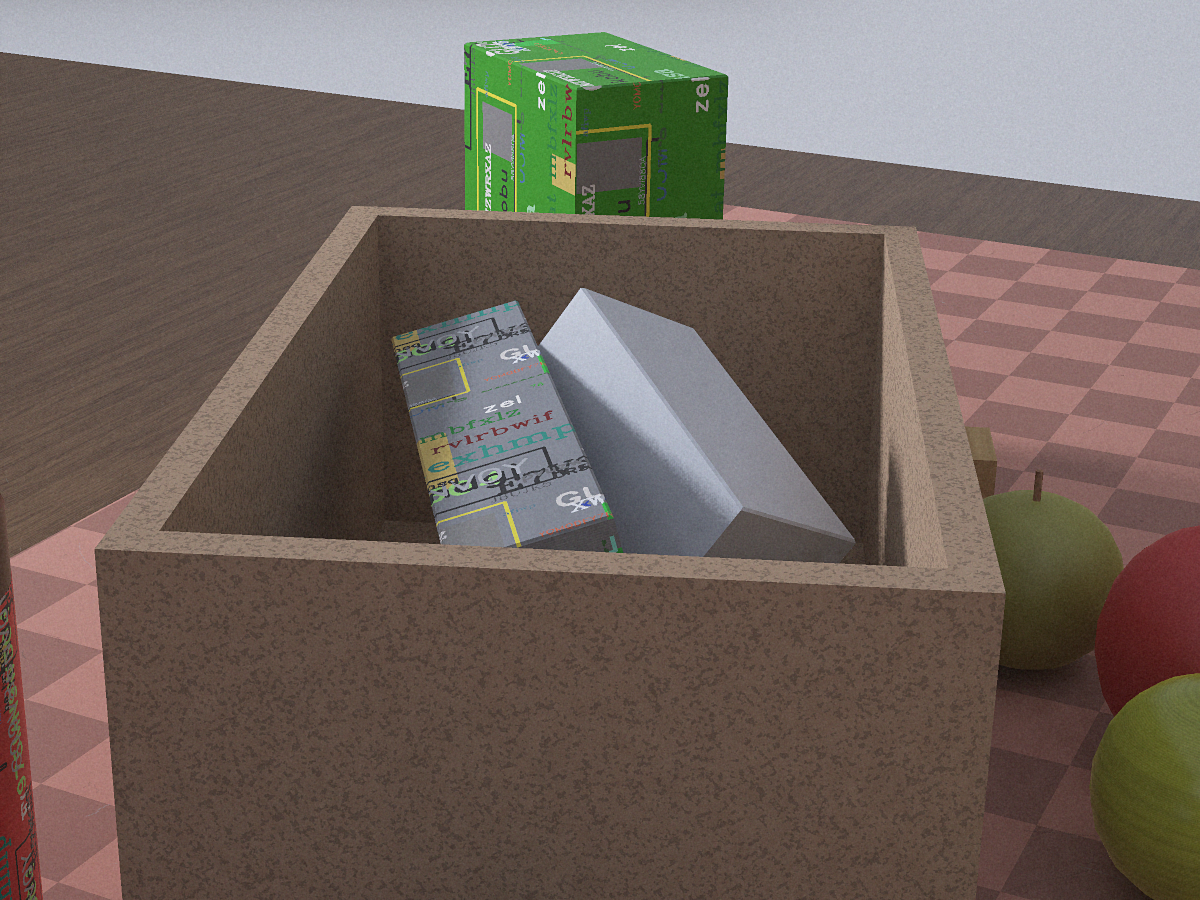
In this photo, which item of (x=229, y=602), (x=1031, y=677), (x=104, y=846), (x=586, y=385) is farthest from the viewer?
(x=1031, y=677)

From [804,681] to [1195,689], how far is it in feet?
0.439

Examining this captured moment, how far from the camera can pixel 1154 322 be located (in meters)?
1.017

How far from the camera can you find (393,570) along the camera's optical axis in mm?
451

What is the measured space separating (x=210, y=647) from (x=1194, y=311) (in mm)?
701

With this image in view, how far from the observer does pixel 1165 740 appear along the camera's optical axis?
0.519m

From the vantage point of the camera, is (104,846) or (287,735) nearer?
(287,735)

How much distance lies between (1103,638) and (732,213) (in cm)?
63.4

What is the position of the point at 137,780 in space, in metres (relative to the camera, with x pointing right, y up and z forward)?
(-0.107, -0.077, 0.476)

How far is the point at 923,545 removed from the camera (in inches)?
20.24

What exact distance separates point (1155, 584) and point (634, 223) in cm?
23.0

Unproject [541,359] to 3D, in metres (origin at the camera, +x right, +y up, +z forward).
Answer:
(-0.018, 0.027, 0.620)

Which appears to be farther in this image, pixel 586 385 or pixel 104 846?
pixel 586 385

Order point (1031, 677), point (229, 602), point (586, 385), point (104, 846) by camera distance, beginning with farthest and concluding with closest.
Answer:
point (1031, 677)
point (586, 385)
point (104, 846)
point (229, 602)

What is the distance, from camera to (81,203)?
15.384 feet

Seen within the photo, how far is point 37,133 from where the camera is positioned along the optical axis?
533.5 centimetres

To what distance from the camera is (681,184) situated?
0.781m

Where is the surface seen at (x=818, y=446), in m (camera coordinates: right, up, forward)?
(0.079, 0.001, 0.741)

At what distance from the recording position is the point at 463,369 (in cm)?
62.8

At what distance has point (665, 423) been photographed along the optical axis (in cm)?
59.0

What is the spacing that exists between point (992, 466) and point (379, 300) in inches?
9.05

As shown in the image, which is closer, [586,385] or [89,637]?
[586,385]

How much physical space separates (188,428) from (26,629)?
0.191 m
